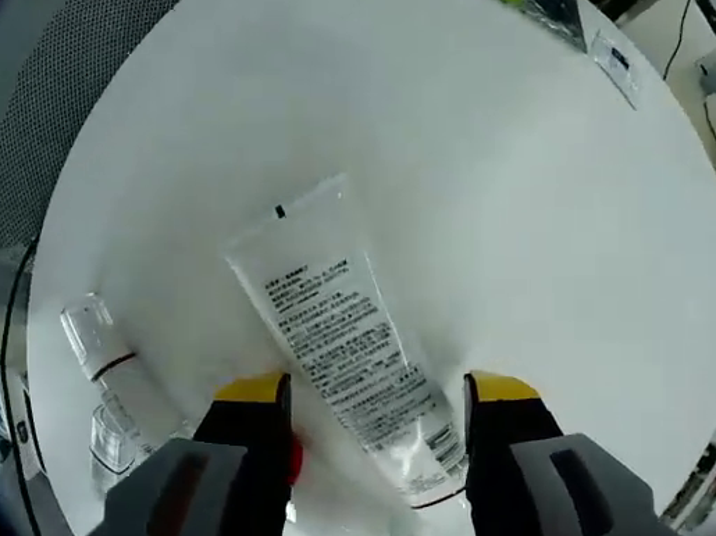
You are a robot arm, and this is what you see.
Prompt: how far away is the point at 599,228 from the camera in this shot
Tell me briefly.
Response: Depth: 14 cm.

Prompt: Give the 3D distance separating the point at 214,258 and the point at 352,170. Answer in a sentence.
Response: I get 8 cm.

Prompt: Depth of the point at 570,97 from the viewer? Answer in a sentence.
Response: It's 13 cm away.

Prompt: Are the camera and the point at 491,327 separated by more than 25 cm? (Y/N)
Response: N

